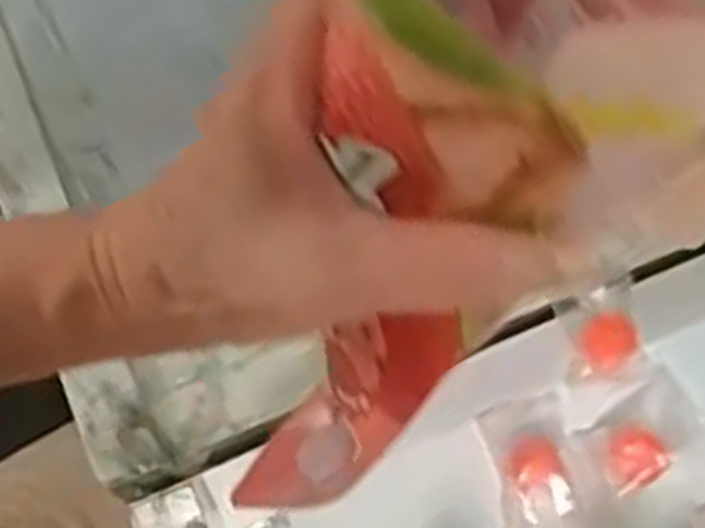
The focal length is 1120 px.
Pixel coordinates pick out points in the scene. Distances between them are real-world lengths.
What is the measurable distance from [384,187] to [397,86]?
34 millimetres

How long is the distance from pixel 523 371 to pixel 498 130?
226 mm

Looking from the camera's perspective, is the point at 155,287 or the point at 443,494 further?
the point at 443,494

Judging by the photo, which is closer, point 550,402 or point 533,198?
point 533,198

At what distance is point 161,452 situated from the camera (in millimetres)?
410

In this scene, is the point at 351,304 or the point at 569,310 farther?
the point at 569,310

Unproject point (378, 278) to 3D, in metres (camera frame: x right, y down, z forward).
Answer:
(0.006, 0.003, 0.247)

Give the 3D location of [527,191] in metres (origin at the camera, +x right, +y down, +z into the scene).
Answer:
(0.035, -0.014, 0.221)

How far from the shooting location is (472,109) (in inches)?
8.28

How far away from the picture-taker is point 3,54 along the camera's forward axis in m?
0.477

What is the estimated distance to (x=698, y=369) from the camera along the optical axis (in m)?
0.426

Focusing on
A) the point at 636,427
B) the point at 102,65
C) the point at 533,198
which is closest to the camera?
the point at 533,198

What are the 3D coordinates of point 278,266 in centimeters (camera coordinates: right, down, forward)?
(-1.7, 0.1, 25.4)

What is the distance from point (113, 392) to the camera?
0.429 m

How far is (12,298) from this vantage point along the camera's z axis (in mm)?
280

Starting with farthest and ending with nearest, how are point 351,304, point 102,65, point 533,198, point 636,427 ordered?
1. point 102,65
2. point 636,427
3. point 351,304
4. point 533,198

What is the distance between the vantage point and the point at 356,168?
0.246 m

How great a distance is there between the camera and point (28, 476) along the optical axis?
0.581 meters

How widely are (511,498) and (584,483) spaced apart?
27 millimetres

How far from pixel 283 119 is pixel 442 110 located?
48 millimetres

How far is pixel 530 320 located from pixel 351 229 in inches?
8.13

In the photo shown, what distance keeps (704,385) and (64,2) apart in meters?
0.309

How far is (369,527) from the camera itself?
0.407m
